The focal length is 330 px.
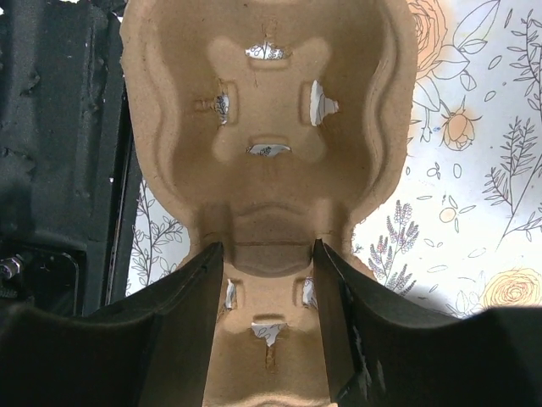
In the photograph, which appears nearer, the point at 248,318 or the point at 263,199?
the point at 263,199

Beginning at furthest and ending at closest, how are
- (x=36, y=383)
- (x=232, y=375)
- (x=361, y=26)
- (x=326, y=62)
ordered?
1. (x=232, y=375)
2. (x=326, y=62)
3. (x=361, y=26)
4. (x=36, y=383)

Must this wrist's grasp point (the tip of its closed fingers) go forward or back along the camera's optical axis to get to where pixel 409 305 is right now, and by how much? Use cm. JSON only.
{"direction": "back", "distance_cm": 6.8}

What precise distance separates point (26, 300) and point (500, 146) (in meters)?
0.28

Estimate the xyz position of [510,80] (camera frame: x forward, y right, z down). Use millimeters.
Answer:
(164, 119, -63)

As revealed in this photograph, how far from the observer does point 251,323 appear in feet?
0.65

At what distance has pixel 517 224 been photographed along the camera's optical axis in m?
0.19

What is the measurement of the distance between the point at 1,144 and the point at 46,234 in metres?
0.05

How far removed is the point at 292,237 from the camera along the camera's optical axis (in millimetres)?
143

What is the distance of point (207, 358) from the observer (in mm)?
113

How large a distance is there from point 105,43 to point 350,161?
0.412 ft

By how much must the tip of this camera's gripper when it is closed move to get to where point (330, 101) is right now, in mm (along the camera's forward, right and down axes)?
(7, 29, -69)

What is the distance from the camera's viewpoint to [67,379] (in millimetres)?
42

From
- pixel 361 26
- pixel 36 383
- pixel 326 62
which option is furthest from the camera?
pixel 326 62

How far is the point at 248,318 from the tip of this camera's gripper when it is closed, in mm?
66

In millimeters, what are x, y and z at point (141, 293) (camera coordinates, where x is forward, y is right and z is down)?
(89, -35, 23)

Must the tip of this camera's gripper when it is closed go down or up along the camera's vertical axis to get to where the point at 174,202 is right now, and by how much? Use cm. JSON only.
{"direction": "up", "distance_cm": 2.1}

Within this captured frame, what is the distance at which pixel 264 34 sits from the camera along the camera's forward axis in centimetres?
14.2

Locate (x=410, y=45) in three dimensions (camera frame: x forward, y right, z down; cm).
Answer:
(11.6, 4.9, -5.7)

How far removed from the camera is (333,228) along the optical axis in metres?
0.15

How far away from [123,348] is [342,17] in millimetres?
131

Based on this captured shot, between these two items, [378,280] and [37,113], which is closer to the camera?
[37,113]

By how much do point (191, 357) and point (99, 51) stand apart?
0.14 metres

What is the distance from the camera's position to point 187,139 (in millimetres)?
139

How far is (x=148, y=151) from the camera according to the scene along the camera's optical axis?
0.13 m

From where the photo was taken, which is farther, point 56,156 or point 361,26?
point 56,156

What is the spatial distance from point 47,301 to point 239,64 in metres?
0.17
